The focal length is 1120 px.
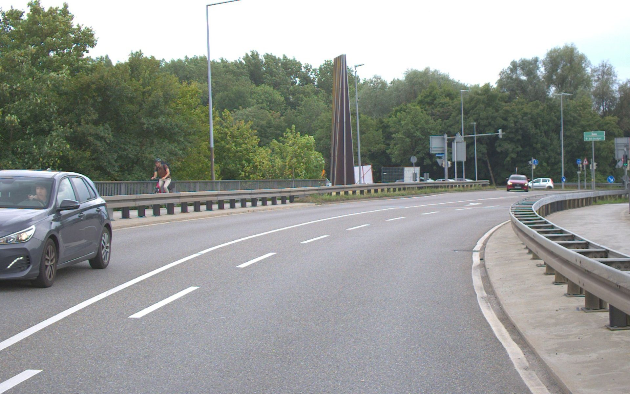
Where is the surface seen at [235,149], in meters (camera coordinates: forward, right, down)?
(62.20, -4.31, -2.41)

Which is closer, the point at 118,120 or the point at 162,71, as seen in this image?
the point at 118,120

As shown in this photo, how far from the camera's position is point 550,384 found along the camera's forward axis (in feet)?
26.8

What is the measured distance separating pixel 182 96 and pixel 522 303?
1476 inches

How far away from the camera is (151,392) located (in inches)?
302

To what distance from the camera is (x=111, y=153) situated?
46.2m

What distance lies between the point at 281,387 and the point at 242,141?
53797mm

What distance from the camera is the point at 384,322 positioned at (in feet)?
36.8

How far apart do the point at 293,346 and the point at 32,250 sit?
538 centimetres

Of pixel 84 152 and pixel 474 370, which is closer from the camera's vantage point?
pixel 474 370

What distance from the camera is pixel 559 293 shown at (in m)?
13.0

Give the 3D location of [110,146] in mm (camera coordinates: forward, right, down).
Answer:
(45822, -8239, -1896)

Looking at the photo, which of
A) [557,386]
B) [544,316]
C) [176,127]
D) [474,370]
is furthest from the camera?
[176,127]

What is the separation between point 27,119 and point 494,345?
3604 cm

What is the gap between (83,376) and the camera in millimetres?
8069

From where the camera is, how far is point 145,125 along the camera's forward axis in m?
48.7

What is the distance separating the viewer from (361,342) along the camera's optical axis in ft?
32.9

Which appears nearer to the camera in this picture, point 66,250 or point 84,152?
point 66,250

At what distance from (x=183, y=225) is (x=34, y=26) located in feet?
79.9

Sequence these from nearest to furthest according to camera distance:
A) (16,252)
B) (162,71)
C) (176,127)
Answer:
(16,252), (176,127), (162,71)

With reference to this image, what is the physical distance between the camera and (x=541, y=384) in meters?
8.12

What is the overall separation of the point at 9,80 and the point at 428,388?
38.2m

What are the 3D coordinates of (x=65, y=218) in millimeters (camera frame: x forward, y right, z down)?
(14496, -3186, 324)
